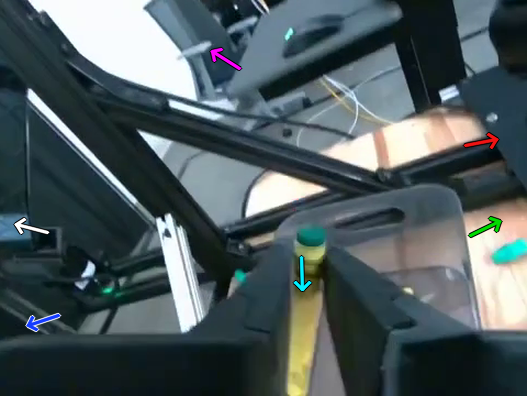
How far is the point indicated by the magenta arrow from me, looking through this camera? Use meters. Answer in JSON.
{"value_m": 2.336}
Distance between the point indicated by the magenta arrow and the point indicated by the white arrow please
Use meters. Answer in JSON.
{"value_m": 2.139}
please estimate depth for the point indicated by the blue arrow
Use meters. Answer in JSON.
{"value_m": 1.800}
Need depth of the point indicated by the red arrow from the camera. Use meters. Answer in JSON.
{"value_m": 0.317}
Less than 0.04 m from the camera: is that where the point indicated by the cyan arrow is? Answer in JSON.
{"value": false}
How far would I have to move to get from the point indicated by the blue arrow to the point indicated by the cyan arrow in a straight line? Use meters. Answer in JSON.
{"value_m": 2.158}
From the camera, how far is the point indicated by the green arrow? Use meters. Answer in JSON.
{"value_m": 0.285}
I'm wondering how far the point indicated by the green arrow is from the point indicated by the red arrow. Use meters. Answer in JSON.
{"value_m": 0.082}
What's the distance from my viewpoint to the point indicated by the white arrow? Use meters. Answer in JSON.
{"value_m": 0.441}
